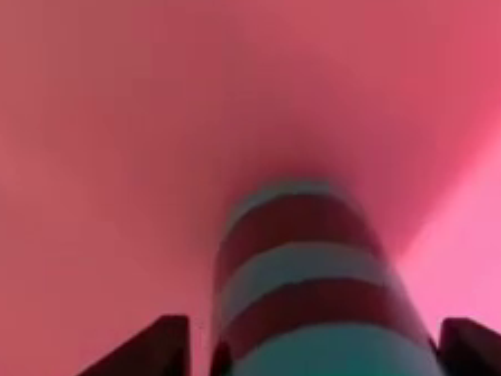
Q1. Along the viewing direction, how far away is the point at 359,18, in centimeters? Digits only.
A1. 14.0

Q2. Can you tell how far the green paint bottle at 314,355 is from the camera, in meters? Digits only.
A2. 0.079

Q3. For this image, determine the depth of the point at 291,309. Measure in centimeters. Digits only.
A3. 9.2

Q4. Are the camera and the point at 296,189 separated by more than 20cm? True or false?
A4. False.

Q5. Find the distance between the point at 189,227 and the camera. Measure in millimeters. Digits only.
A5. 152

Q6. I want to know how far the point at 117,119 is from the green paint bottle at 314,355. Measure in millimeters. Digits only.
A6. 81

